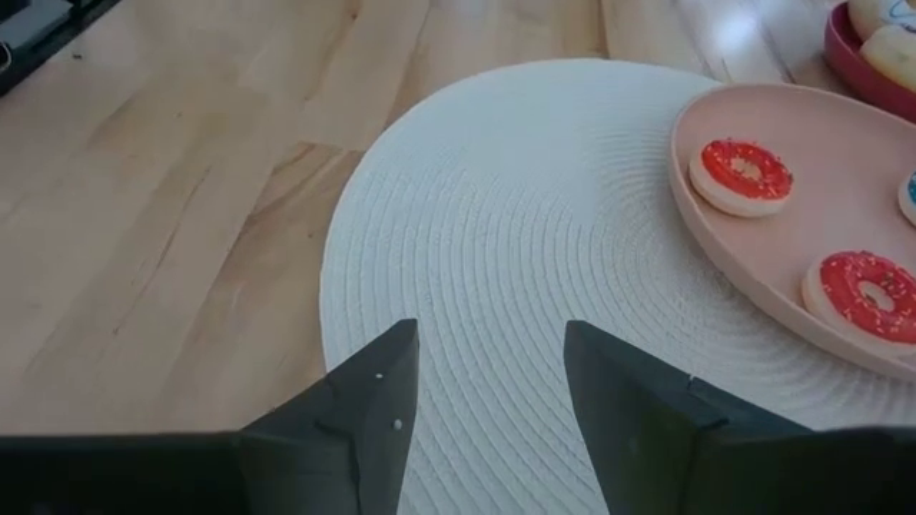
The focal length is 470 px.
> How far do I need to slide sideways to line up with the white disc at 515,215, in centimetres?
I'd say 1.9 centimetres to the right.
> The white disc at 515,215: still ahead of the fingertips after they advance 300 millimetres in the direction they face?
no
